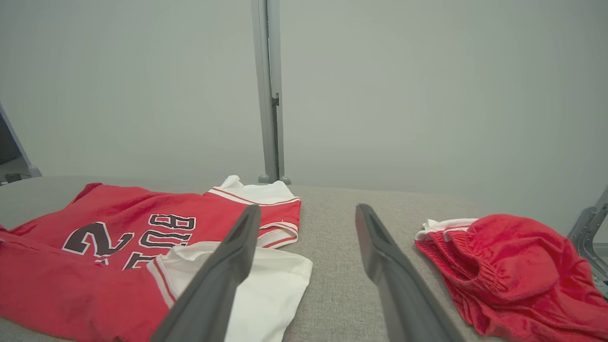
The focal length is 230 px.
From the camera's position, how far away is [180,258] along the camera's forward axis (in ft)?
0.69

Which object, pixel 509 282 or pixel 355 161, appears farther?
pixel 355 161

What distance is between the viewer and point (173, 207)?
13.03 inches

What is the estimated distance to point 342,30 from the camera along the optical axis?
23.18 inches

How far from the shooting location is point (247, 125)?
2.445 ft

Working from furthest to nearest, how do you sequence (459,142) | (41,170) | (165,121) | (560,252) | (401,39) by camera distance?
1. (41,170)
2. (165,121)
3. (459,142)
4. (401,39)
5. (560,252)

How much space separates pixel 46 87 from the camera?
0.77 m

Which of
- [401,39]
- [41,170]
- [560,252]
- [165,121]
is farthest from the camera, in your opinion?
[41,170]

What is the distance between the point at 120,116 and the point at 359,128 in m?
0.79

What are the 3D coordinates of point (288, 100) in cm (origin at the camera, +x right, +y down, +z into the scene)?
(-4.0, -25.6, 68.6)

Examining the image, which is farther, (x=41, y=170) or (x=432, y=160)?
(x=41, y=170)

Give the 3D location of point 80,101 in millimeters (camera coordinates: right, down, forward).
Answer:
(-754, -294, 778)

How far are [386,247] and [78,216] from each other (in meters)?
0.39

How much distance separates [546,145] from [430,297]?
871 millimetres

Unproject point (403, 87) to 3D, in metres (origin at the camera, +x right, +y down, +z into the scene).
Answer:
(0.272, -0.269, 0.624)

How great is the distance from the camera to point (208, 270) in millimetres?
71

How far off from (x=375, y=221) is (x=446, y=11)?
0.70m

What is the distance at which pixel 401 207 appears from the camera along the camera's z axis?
0.39 metres

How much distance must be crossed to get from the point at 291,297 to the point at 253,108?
627mm

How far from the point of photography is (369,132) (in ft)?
2.25

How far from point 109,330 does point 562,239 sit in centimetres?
43.2

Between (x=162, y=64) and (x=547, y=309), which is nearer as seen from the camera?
(x=547, y=309)

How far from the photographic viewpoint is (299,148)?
74.5 cm
